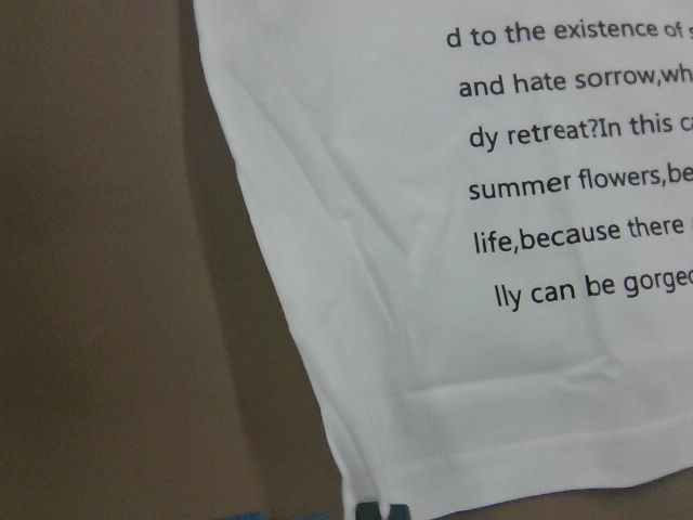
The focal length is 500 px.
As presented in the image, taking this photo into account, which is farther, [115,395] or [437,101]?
[437,101]

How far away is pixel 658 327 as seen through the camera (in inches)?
8.32

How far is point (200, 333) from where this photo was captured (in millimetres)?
190

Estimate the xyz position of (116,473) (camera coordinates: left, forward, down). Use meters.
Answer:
(0.083, 0.180, 0.076)

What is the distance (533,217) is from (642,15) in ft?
0.36

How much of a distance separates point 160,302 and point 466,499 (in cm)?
13.9

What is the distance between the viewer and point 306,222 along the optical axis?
194mm

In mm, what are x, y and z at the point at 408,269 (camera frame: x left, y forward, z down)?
(-25, 201, 2)

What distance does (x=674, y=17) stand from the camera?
23.0cm

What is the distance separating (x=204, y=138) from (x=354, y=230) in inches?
2.74

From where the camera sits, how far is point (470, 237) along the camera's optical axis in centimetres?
20.6

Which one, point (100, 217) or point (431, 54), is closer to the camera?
point (100, 217)

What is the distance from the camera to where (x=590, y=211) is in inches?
8.40

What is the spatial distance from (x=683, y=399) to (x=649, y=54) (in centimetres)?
15.2

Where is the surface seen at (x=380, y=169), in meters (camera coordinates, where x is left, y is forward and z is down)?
(-0.014, 0.205, -0.038)

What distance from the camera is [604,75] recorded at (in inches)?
8.74

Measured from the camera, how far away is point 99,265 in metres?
0.19

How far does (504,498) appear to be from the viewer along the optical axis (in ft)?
0.64

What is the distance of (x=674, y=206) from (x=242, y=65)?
0.19m

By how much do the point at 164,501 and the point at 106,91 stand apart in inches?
6.14
